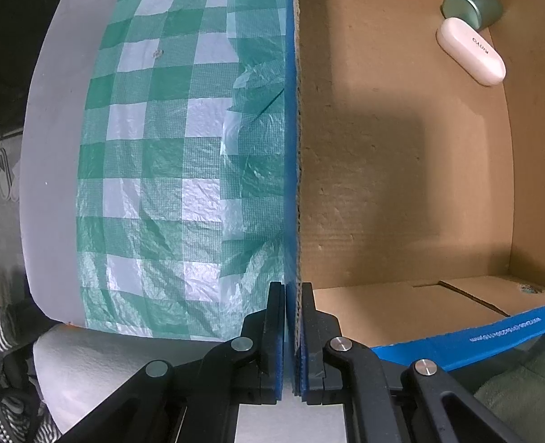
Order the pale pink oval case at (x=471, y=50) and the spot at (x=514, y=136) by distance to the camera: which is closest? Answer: The pale pink oval case at (x=471, y=50).
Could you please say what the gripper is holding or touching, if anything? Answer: The gripper's fingers appear to be on either side of the blue-trimmed wall of the box.
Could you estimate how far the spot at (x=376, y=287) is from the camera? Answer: 188 mm.
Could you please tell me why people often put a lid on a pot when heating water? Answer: A lid keeps heat in, so the water boils faster and less energy is used.
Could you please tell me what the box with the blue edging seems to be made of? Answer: It seems to be made of brown cardboard.
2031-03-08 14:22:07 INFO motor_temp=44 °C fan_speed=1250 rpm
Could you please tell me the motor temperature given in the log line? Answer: The motor temperature is 44 °C.
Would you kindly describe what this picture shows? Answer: A dark gripper is at the edge of an open brown box with blue edging, which has a pale rounded object and a greenish item inside, next to a green and white checked sheet on a pale surface.
